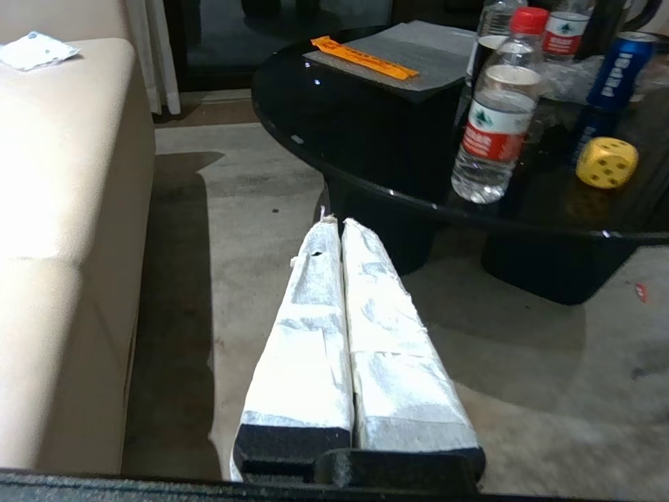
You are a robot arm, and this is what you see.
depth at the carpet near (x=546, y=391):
87.9 centimetres
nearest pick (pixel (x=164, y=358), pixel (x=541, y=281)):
pixel (x=164, y=358)
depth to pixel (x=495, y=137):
52.4 centimetres
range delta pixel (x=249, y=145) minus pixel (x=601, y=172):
96.5 centimetres
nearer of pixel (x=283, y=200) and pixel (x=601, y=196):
pixel (x=601, y=196)
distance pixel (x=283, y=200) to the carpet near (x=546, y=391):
82.6 centimetres
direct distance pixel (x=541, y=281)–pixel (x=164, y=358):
84.8 centimetres
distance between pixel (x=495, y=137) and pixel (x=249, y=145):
118.9 centimetres
